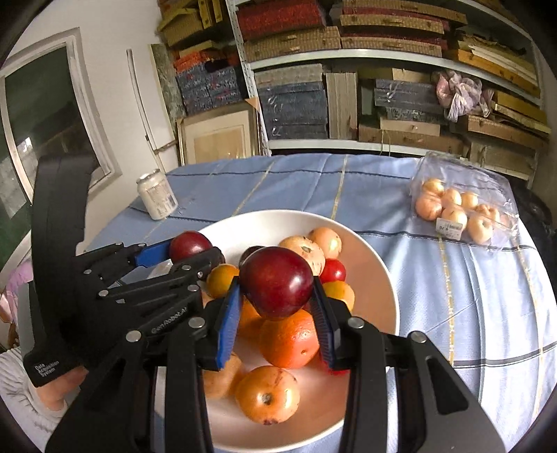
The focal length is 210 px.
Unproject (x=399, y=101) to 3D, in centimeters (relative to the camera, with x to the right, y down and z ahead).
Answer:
(63.4, -65.1, 81.1)

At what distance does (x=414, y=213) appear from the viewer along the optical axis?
262 millimetres

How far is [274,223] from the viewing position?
0.265 meters

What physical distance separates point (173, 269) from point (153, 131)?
4.896 ft

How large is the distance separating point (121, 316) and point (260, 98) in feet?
4.325

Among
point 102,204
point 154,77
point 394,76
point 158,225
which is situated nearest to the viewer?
point 158,225

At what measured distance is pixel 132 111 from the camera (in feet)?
3.326

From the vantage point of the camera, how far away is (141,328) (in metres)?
0.076

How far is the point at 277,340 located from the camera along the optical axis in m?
0.131

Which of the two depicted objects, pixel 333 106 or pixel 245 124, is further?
pixel 245 124

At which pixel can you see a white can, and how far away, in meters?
(157, 199), 0.358 meters

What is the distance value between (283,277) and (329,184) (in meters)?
0.298

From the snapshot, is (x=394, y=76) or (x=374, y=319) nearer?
(x=374, y=319)

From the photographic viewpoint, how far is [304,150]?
48.54 inches

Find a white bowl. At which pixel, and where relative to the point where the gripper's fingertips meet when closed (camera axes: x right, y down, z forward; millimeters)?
(376, 265), offset (93, -3, 51)

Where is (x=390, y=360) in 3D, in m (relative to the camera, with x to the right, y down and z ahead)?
(0.043, 0.049, 0.061)

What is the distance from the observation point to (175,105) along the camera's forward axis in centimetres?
128.3

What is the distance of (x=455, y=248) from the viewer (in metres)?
0.202

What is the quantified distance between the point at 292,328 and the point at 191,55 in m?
1.709
